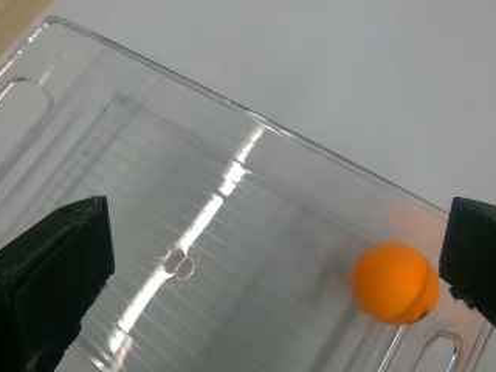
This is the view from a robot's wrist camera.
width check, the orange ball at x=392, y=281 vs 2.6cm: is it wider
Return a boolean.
True
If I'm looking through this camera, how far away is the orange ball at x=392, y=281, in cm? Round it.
It's roughly 16cm from the lens.
